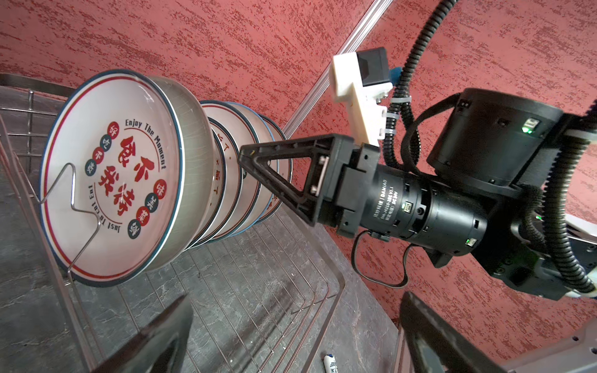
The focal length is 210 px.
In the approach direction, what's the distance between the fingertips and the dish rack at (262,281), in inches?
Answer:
8.5 in
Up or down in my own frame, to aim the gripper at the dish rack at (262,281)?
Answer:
down
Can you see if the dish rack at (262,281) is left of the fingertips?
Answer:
yes
